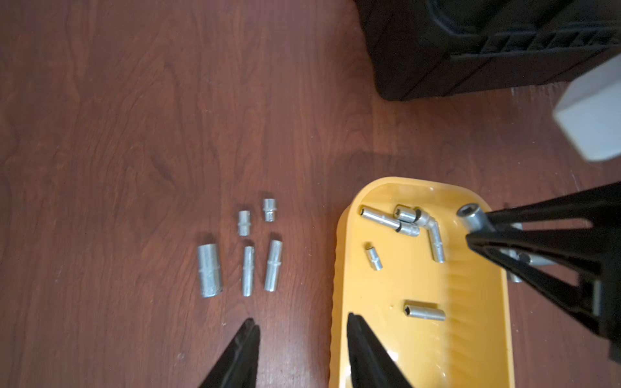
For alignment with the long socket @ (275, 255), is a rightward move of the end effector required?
Nope.
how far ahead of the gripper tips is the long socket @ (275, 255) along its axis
116 mm.
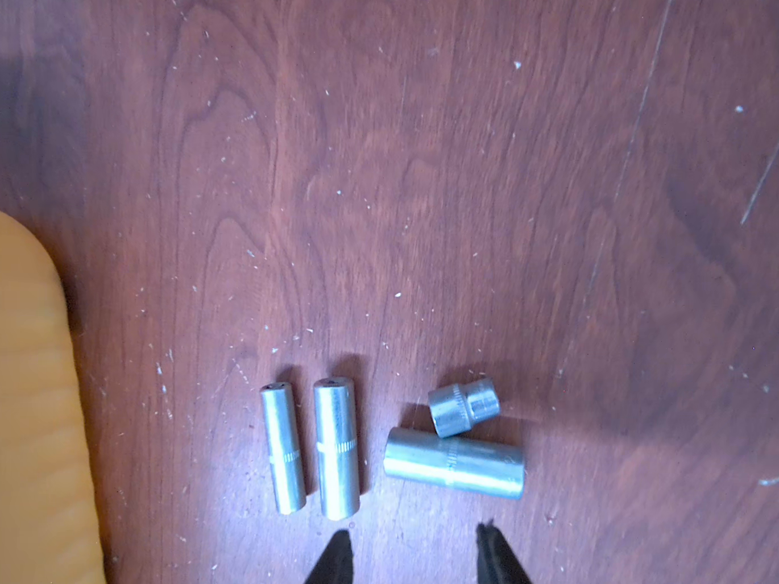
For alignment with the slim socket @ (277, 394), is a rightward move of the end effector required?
Nope.
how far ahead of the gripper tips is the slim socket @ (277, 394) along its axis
56 mm.
